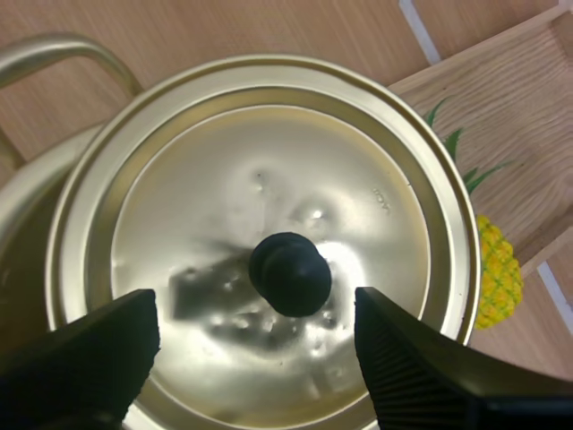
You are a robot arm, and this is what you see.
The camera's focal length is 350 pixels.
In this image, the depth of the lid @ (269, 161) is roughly 14.5 cm.
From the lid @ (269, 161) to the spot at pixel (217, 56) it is 11.1 cm.
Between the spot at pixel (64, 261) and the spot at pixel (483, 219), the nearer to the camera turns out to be the spot at pixel (64, 261).
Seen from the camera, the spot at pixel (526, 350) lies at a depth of 26.7 cm.
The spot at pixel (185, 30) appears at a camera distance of 21.3 cm.
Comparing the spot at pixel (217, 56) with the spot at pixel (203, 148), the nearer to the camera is the spot at pixel (203, 148).
